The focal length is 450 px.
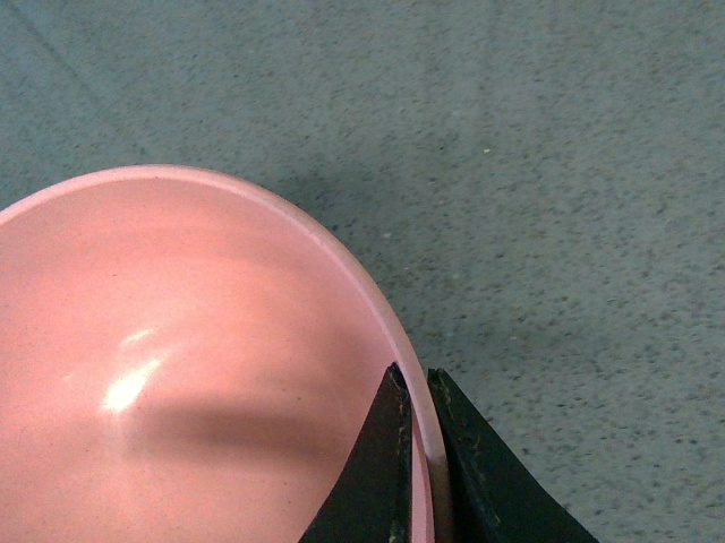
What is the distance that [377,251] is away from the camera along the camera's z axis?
0.771ft

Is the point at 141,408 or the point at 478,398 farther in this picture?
the point at 478,398

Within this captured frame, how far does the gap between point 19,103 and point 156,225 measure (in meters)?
0.32

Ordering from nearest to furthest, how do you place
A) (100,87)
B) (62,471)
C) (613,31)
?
(62,471), (613,31), (100,87)

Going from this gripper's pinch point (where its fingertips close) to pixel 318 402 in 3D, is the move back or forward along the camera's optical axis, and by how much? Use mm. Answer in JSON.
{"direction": "forward", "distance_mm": 34}

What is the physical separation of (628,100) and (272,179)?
203 mm

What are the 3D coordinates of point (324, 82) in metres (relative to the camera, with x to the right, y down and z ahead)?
(-0.025, -0.125, 0.288)

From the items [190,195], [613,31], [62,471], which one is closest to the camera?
[190,195]

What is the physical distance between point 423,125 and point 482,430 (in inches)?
8.55

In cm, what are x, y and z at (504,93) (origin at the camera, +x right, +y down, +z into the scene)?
(8.2, -10.6, 26.0)

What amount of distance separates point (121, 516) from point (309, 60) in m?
0.27

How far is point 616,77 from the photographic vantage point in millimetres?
251

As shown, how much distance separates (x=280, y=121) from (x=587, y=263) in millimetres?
195

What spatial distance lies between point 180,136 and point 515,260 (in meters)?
0.22

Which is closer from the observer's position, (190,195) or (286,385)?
(190,195)

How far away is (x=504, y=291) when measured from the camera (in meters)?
0.21

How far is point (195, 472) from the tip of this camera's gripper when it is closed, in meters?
0.08

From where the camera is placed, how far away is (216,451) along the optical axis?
13.8 centimetres

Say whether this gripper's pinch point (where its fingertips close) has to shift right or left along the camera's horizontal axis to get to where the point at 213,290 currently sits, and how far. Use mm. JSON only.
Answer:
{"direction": "left", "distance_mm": 53}

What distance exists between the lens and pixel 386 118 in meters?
0.27

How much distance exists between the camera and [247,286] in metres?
0.13

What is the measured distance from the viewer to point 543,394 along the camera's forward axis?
0.19 meters

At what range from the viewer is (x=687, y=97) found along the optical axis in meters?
0.24

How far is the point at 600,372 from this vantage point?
19.3 centimetres

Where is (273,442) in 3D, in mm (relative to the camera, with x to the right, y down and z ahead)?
(-27, 50, 136)

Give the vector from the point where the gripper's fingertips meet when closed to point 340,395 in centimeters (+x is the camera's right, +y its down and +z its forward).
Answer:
(-1.4, 1.2, 3.1)

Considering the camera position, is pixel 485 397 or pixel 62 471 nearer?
pixel 62 471
